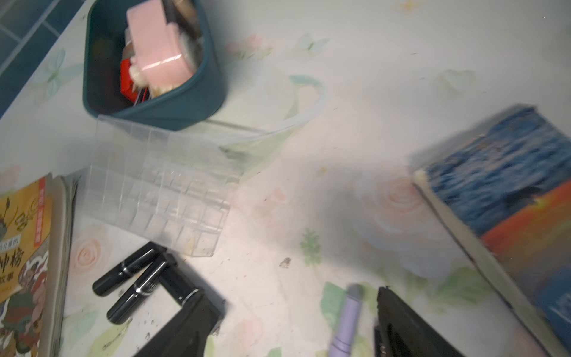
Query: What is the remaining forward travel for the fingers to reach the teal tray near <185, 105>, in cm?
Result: 19.8 centimetres ahead.
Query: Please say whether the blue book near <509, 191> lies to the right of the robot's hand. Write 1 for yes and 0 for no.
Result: 1
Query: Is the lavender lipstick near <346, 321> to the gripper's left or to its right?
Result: Right!
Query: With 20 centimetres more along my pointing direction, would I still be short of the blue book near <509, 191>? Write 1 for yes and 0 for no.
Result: 0
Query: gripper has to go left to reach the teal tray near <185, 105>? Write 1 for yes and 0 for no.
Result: 1
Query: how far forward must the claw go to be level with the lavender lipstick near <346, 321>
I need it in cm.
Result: 5.3 centimetres in the pointing direction.
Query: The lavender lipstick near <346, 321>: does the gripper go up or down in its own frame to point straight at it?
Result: Shift down.
